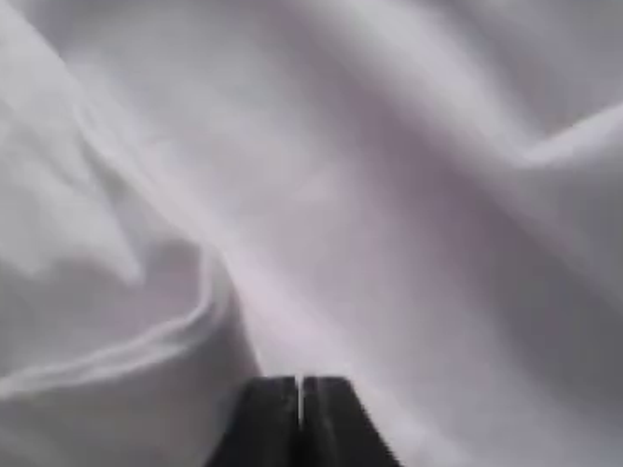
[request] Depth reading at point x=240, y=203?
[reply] around 22cm
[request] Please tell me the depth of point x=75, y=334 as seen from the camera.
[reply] around 21cm
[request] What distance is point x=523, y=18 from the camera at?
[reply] around 22cm
